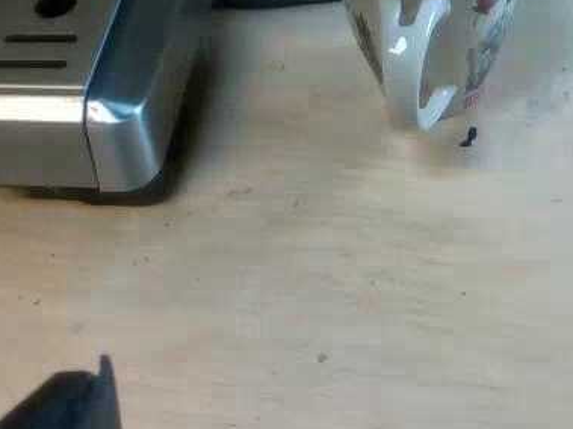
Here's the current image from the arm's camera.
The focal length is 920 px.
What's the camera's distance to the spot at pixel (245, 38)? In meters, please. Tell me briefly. Looks like 0.513 m.
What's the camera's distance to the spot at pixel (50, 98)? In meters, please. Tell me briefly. Looks like 0.404 m.
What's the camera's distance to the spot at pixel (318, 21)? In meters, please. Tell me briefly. Looks like 0.513 m.
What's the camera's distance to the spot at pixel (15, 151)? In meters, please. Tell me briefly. Looks like 0.415 m.
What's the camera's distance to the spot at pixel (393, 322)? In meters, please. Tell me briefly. Looks like 0.382 m.
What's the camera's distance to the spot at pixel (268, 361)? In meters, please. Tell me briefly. Looks like 0.380 m.
